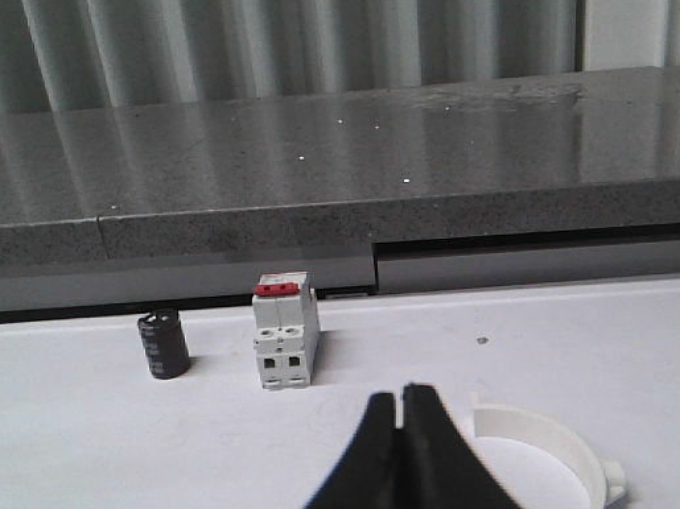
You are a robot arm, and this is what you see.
Operator: From the image, estimate how long the black cylinder really is.
Robot: Approximately 52 millimetres
Operator: What's the distance to the black cylinder from the camera position?
Robot: Approximately 481 millimetres
